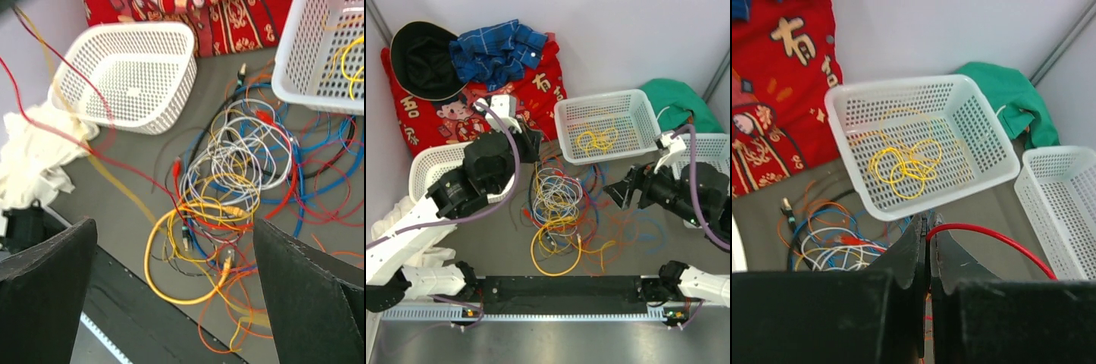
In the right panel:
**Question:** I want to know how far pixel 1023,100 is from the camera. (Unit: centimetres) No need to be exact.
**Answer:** It's 72 centimetres away.

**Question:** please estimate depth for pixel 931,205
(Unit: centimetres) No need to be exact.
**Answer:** Roughly 51 centimetres from the viewpoint.

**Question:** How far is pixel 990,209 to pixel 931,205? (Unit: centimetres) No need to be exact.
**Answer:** About 22 centimetres apart.

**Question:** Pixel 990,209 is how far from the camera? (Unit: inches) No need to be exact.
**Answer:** 27 inches from the camera.

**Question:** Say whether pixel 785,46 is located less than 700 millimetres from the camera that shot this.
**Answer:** yep

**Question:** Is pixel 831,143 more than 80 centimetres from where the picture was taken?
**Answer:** nope

